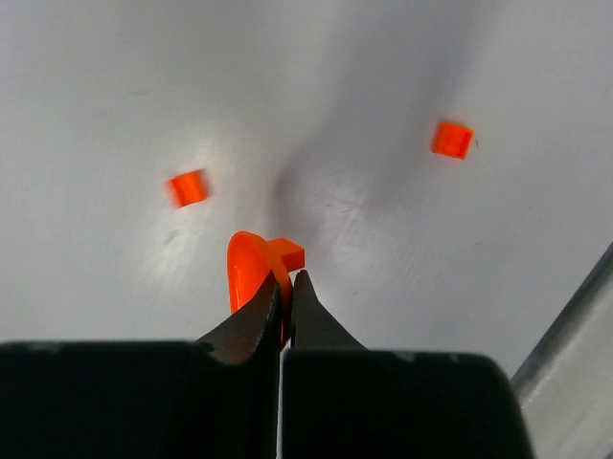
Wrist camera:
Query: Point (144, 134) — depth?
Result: 19.5 cm
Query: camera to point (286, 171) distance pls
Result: 20.4 cm
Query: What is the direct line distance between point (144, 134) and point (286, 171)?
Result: 7.7 cm
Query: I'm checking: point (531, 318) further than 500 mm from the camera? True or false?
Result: False
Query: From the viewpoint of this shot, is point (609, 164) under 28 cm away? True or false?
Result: True
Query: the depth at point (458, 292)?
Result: 23.1 cm
